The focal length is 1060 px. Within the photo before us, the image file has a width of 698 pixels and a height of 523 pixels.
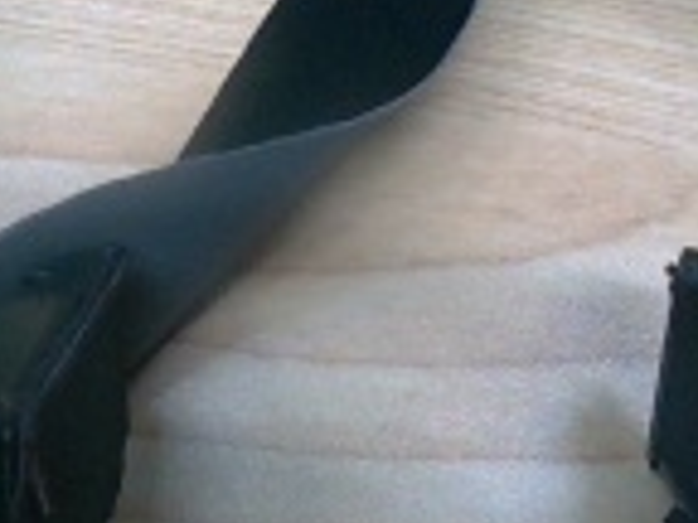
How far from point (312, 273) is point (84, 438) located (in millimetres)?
45

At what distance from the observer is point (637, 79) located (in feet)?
0.448

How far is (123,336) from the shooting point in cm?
9.7

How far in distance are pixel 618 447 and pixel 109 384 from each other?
54 millimetres

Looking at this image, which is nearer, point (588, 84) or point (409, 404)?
point (409, 404)

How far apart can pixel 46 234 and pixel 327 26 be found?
5.5 cm

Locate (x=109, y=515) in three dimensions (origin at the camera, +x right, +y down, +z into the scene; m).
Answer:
(-0.023, 0.024, 0.099)

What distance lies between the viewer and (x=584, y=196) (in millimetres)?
127

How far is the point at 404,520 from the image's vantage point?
106mm

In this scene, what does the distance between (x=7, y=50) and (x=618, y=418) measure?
0.088 m

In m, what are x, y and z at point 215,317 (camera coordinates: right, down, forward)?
(-0.015, 0.006, 0.117)

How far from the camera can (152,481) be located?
10.6 centimetres

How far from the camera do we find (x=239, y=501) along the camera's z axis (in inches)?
4.17

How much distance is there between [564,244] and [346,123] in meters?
0.029

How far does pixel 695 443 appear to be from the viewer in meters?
0.088

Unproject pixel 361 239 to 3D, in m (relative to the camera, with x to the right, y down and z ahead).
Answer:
(0.001, -0.002, 0.122)

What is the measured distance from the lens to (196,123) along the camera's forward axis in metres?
0.131

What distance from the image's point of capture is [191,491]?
0.348ft
